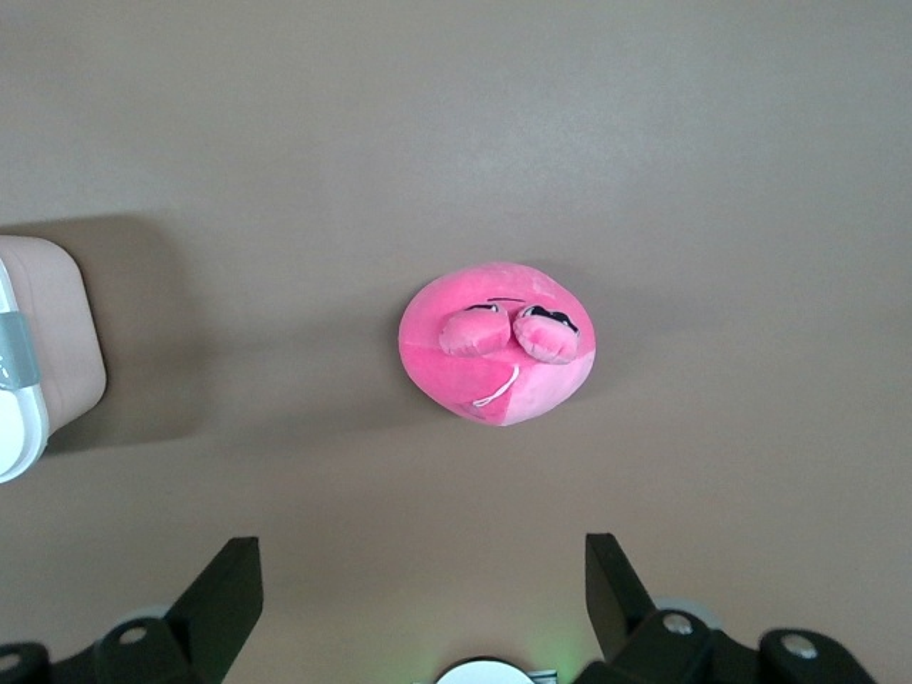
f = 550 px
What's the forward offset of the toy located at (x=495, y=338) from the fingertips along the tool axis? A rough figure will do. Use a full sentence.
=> For the fingertips to be even with the toy located at (x=495, y=338), the arm must advance 26 cm.
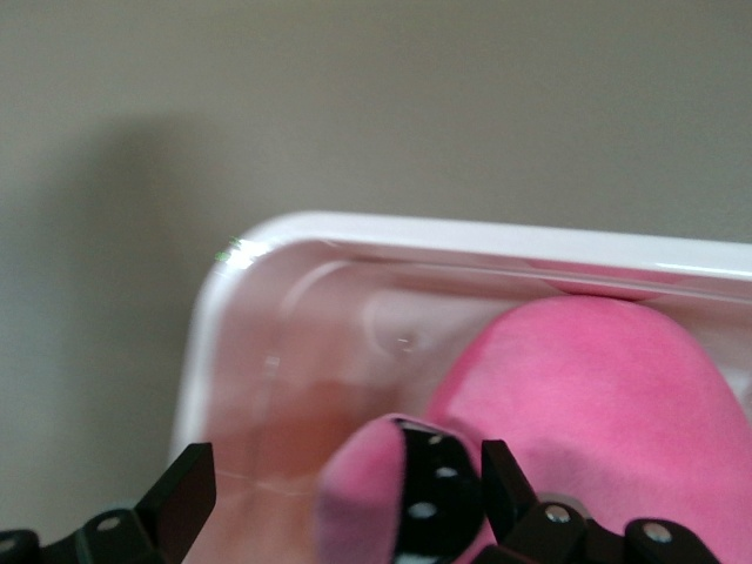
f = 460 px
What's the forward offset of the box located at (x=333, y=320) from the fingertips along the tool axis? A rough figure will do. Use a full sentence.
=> For the fingertips to be even with the box located at (x=333, y=320), the arm must advance 14 cm.
